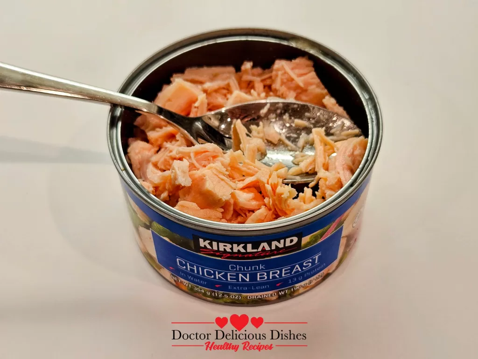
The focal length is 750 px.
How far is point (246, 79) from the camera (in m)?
0.341
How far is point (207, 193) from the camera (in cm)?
27.9
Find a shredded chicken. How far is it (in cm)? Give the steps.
Location: (240, 164)
Opposite edges: (129, 151), (366, 141)
Apparent size = sqrt((366 - 129)^2 + (151 - 141)^2) = 237 px
True size: about 9.5 cm
Distance from the camera = focal length * true size / apparent size = 750 * 9.5 / 237 = 30.1 cm
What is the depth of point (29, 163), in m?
0.349
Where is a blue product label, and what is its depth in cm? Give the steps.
Location: (246, 254)
Opposite edges: (145, 253), (350, 248)
Apparent size = sqrt((350 - 145)^2 + (253 - 248)^2) = 205 px
True size: about 7.5 cm
Distance from the camera = focal length * true size / apparent size = 750 * 7.5 / 205 = 27.4 cm
